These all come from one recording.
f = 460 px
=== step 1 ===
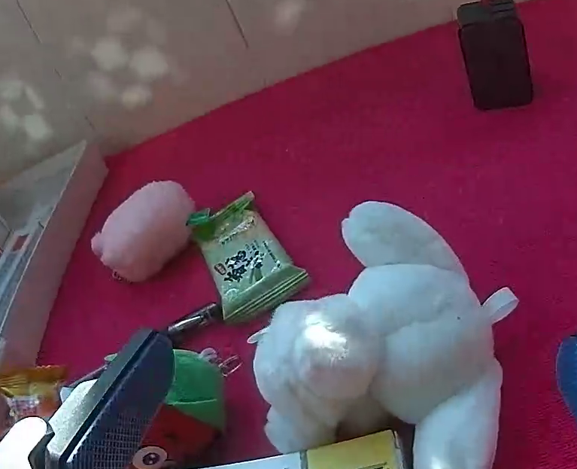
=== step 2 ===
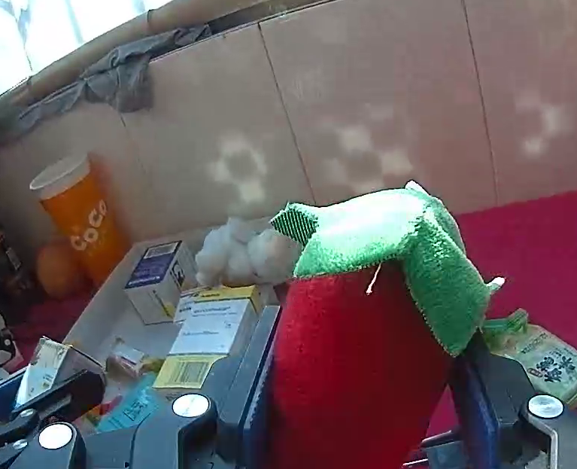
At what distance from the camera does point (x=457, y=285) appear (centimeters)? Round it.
9
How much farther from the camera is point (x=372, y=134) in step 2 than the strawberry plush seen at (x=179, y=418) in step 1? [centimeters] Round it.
28
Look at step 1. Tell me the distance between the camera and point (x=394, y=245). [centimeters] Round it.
17
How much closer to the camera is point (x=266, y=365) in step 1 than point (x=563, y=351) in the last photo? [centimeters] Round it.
11
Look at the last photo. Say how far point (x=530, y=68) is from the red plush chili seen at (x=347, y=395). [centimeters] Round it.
41
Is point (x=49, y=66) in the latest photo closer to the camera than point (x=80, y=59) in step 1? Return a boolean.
False
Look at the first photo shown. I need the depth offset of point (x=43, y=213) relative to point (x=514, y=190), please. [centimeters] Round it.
24
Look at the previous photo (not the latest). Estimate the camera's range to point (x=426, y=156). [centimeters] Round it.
27
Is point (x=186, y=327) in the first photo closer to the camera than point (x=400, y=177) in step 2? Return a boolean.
True
